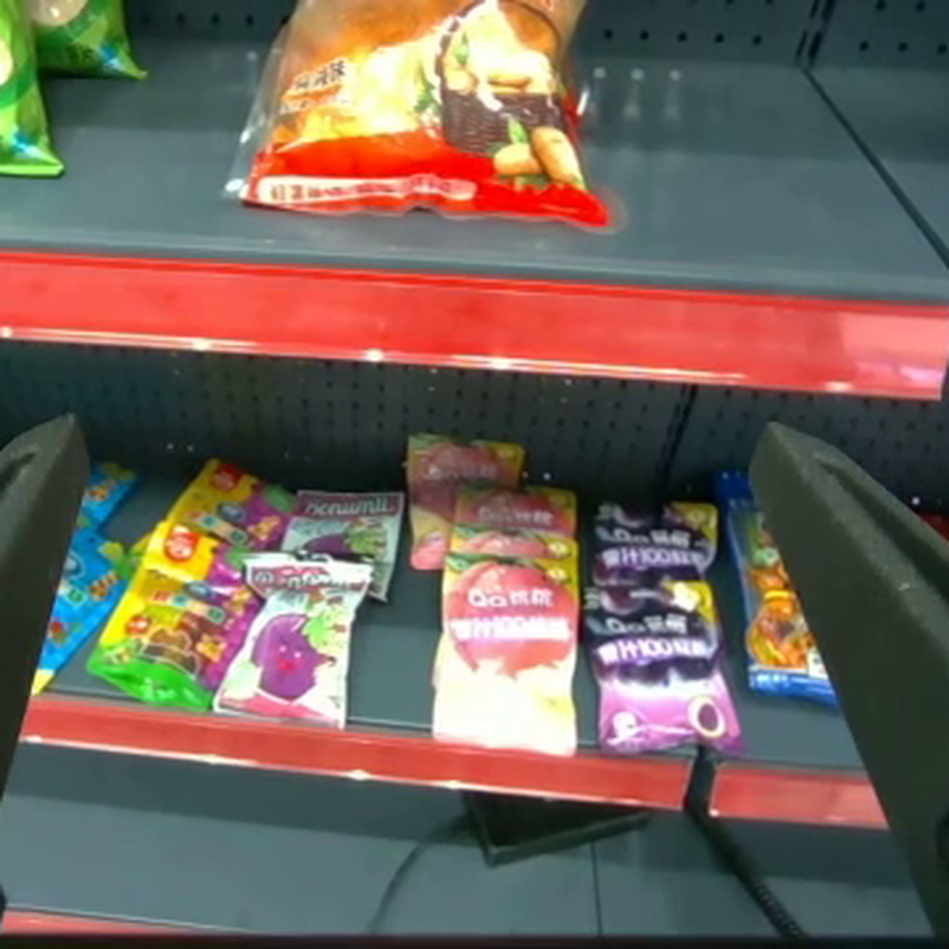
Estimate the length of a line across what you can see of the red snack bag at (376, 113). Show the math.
Physical size: about 15.5 cm
Opposite edges: (259, 113), (575, 113)
Apparent size = 575 - 259 = 316 px
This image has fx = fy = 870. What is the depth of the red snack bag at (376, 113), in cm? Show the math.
Depth = focal length * physical size / apparent size = 870 * 15.5 / 316 = 42.7 cm
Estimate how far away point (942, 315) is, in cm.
37.7
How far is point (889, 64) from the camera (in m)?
0.575
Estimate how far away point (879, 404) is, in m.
0.769
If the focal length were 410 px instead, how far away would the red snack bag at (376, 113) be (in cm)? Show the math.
Depth = focal length * physical size / apparent size = 410 * 15.5 / 316 = 20.1 cm
